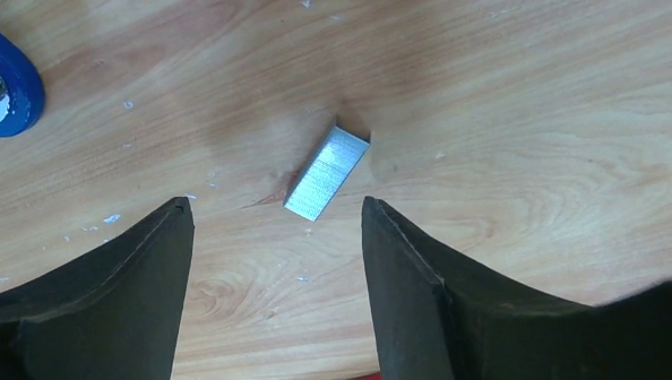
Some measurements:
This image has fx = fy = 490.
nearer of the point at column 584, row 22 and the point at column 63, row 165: the point at column 584, row 22
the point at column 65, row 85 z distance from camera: 151mm
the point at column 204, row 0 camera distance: 132mm
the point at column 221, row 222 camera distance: 180mm
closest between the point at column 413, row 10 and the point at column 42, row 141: the point at column 413, row 10
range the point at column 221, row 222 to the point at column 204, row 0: 82mm
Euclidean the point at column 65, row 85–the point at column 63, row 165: 35mm
